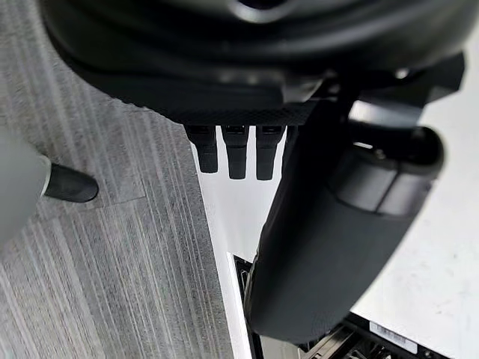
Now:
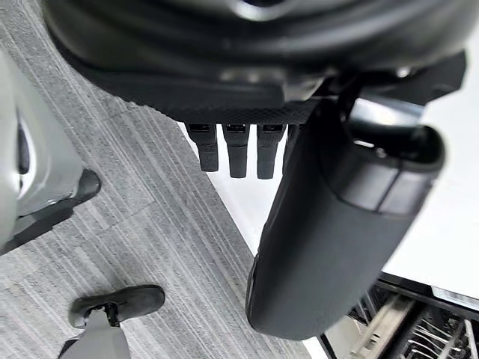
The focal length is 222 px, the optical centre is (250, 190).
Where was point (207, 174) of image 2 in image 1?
[200, 184]
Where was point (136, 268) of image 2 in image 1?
[104, 254]
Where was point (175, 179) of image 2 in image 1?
[170, 182]
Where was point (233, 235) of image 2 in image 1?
[205, 248]
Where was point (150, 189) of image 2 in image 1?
[144, 184]
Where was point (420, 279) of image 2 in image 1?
[361, 313]
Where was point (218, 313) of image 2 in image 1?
[167, 322]
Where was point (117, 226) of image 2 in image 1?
[102, 209]
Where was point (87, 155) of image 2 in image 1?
[99, 136]
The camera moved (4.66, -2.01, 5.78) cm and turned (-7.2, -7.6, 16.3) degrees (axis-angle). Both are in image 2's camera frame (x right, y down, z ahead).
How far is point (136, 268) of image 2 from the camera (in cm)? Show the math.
In image 1: (104, 254)
Lens distortion: small
With the camera's turn undone = (104, 254) rotated by (7.2, 7.6, -16.3) degrees = (164, 252)
Disparity in x = 164 - 136 = 28 px
Pixels from centre = 164 - 250 = -86 px
Depth = (focal length · move right - pixels from centre · move ahead) / disparity = (222 · 4.66 - (-86) · 5.78) / 28 = (1034.52 - (-497.08)) / 28 = 1531.6 / 28 = 54.7 cm
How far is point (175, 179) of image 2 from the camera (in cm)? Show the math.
In image 1: (170, 182)
Lens distortion: small
With the camera's turn undone = (170, 182) rotated by (7.2, 7.6, -16.3) degrees = (198, 173)
Disparity in x = 198 - 175 = 23 px
Pixels from centre = 198 - 250 = -52 px
Depth = (focal length · move right - pixels from centre · move ahead) / disparity = (222 · 4.66 - (-52) · 5.78) / 23 = (1034.52 - (-300.56)) / 23 = 1335.08 / 23 = 58.0 cm
